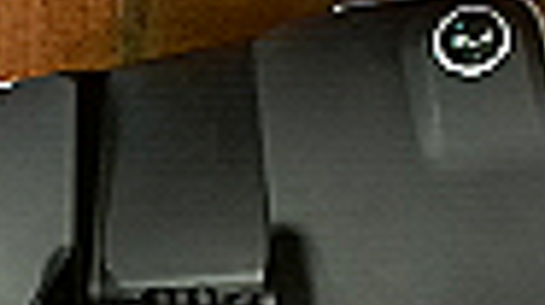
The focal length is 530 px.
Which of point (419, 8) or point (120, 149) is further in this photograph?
point (120, 149)

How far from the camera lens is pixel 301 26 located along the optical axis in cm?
46.4

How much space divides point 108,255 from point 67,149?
0.110 meters

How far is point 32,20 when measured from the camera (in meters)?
0.864

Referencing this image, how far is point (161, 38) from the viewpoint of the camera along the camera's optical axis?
802mm

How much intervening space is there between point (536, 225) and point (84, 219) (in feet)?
1.260

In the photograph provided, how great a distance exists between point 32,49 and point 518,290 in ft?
2.588

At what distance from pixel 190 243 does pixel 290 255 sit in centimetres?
10.2

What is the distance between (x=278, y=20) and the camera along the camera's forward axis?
2.502 ft

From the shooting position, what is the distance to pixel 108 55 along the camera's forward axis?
2.695 feet

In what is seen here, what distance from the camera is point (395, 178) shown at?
0.423 meters

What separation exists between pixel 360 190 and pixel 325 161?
0.037 metres

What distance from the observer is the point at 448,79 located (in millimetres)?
425

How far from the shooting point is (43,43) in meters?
0.855

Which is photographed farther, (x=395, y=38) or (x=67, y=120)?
(x=67, y=120)

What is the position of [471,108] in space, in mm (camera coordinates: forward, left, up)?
(417, -153, 34)

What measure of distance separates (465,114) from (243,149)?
191 mm

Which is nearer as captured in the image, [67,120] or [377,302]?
[377,302]

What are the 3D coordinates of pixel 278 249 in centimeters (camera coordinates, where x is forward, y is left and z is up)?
(43.0, -0.4, -7.9)

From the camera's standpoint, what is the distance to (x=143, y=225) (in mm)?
495

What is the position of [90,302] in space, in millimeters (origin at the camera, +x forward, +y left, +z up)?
(486, 170, -140)
